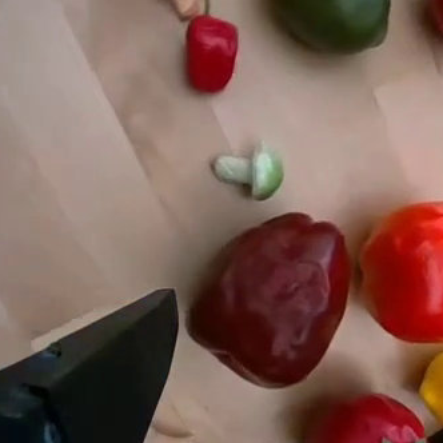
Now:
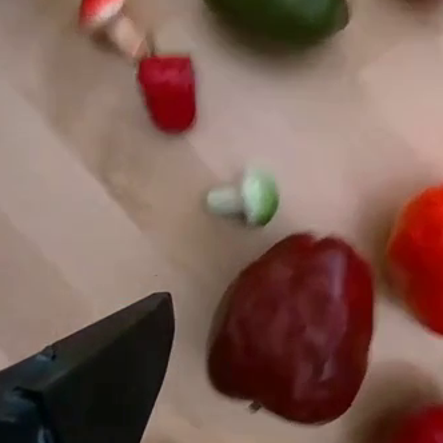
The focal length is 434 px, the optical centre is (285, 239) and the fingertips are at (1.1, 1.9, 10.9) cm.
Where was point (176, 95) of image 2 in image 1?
[219, 60]
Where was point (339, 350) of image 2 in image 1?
[314, 322]
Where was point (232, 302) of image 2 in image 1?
[229, 259]
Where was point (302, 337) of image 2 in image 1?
[289, 302]
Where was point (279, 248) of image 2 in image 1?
[279, 221]
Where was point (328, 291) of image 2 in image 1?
[317, 269]
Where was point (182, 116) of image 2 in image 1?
[217, 81]
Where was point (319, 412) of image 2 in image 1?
[287, 372]
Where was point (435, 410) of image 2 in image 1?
[370, 399]
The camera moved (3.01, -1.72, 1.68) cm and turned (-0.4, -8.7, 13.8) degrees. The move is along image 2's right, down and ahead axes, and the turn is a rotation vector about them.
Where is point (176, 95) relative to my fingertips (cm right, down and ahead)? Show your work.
In image 1: (219, 60)
Lens distortion: small
Corrected for the turn = (219, 60) rotated by (0.4, 8.7, -13.8) degrees = (244, 73)
Disparity in x = 244 - 176 = 68 px
Pixels from centre = 244 - 285 = -41 px
Depth = (focal length × move right - pixels from centre × move ahead) / disparity = (434 × 3.01 - (-41) × 1.68) / 68 = (1306.34 - (-68.88)) / 68 = 1375.22 / 68 = 20.2 cm
Right of the camera = (x - centre x) × depth / focal length = (176 - 285) × 20.2 / 434 = -5.1 cm
Down from the camera = (y - centre y) × depth / focal length = (95 - 239) × 20.2 / 434 = -6.7 cm
Offset = (right, down, depth) - fingertips = (-5.1, -6.7, 20.2) - (1.1, 1.9, 10.9) = (-6.2, -8.6, 9.3) cm
Would closing now pinch that exact spot? no
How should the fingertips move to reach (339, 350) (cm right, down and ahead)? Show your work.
In image 1: (314, 322)
Lens distortion: small
Corrected for the turn = (314, 322) rotated by (0.4, 8.7, -13.8) degrees = (400, 303)
Disparity in x = 400 - 339 = 61 px
Pixels from centre = 400 - 285 = 115 px
Depth = (focal length × move right - pixels from centre × move ahead) / disparity = (434 × 3.01 - 115 × 1.68) / 61 = (1306.34 - 193.2) / 61 = 1113.14 / 61 = 18.2 cm
Right of the camera = (x - centre x) × depth / focal length = (339 - 285) × 18.2 / 434 = 2.3 cm
Down from the camera = (y - centre y) × depth / focal length = (350 - 239) × 18.2 / 434 = 4.7 cm
Offset = (right, down, depth) - fingertips = (2.3, 4.7, 18.2) - (1.1, 1.9, 10.9) = (1.2, 2.8, 7.3) cm
Would closing now pinch that exact spot? no
